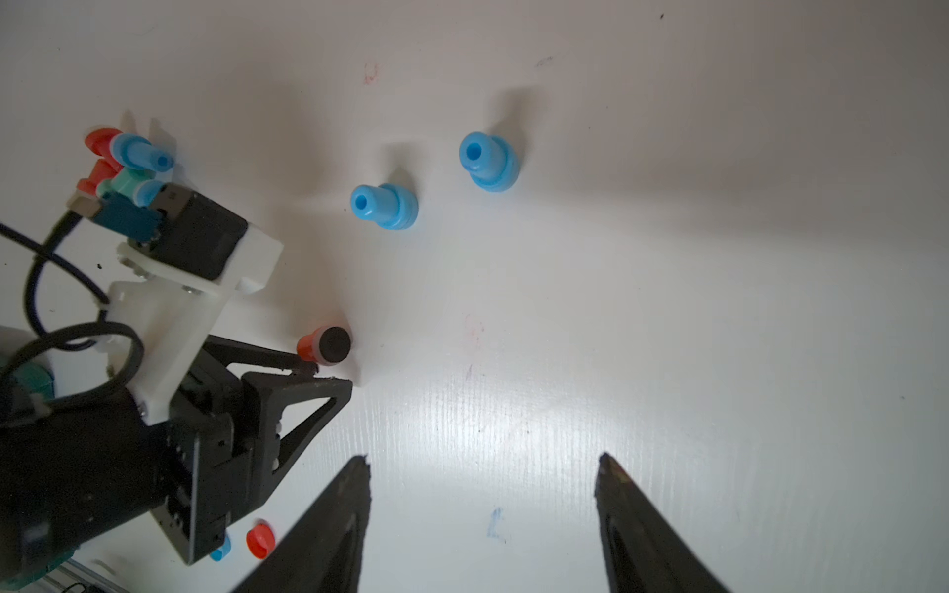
If this photo were printed on thin paper and viewed through the back against a light, would the red cap at pixel (262, 542) appear to the right or left of the blue cap at pixel (486, 153)?
right
If a torch held at the camera lights two identical objects, which ends up lit more strongly, the blue cap at pixel (486, 153) or the red cap at pixel (262, 542)?
the blue cap
Imagine looking back at the camera from the far side of the scene. Would the blue cap at pixel (486, 153) be on your left or right compared to the red cap at pixel (262, 542)?
left
If the red cap at pixel (262, 542) were perfectly sharp in this shot, would any blur on the blue cap at pixel (486, 153) come from it being in front of the focus or behind the focus?
in front of the focus
